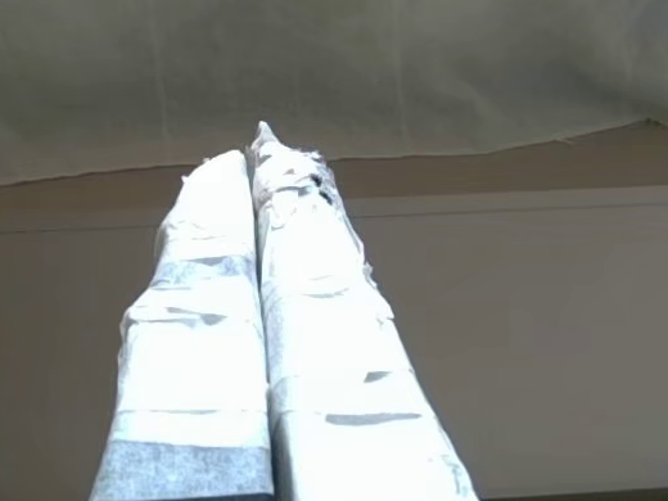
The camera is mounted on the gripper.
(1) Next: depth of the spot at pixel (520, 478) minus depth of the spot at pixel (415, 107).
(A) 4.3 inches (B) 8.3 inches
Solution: (B)
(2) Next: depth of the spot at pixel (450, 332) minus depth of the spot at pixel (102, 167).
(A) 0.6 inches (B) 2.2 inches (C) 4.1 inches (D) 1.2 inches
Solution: (C)
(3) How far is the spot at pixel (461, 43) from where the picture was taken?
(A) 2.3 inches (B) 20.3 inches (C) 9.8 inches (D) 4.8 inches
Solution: (B)
